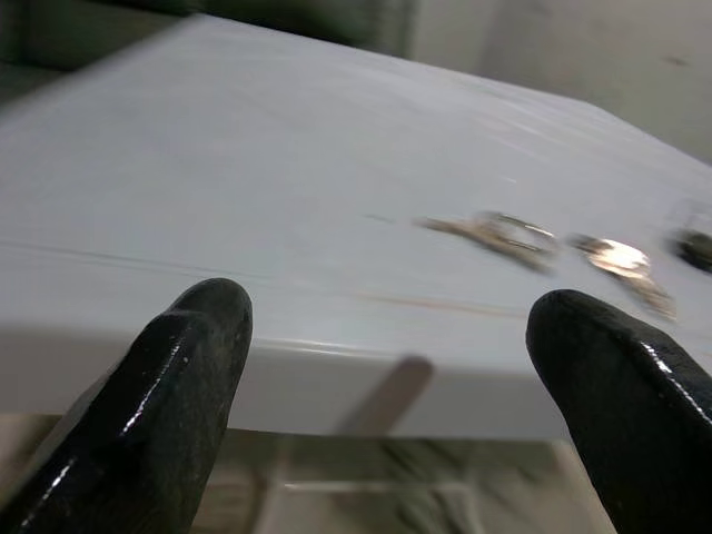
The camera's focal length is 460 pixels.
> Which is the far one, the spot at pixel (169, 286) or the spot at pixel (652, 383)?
the spot at pixel (169, 286)
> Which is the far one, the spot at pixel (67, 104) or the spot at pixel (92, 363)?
the spot at pixel (67, 104)
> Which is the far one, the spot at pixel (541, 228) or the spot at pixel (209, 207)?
the spot at pixel (541, 228)
